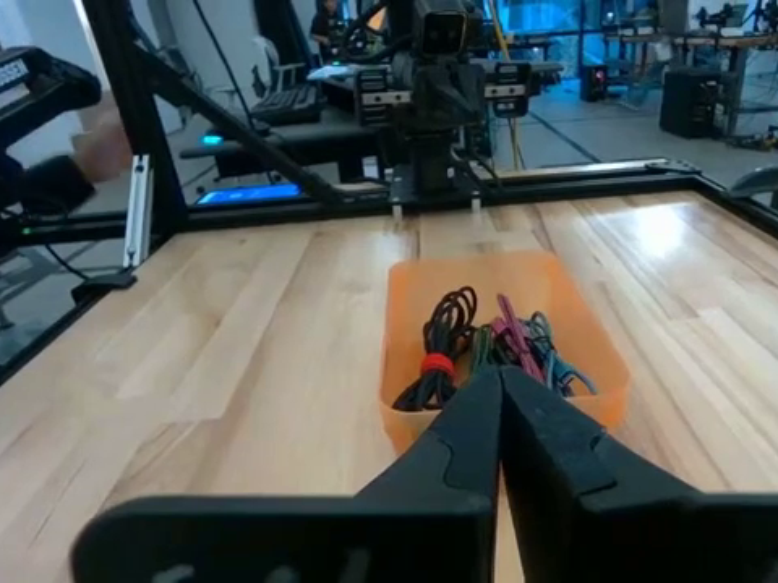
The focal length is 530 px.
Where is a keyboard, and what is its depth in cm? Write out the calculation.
Location: (292, 106)
Endpoints: (251, 108), (320, 102)
Size in pixels = sqrt((320 - 251)^2 + (108 - 102)^2) = 69 px
True size ≈ 15.0 cm
Distance from the camera = focal length * true size / size in pixels = 530 * 15.0 / 69 = 115.2 cm
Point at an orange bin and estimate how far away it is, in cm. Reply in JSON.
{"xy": [524, 274], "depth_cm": 41.4}
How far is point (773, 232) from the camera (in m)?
0.572
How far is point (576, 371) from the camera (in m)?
0.323
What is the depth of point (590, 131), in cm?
520.4
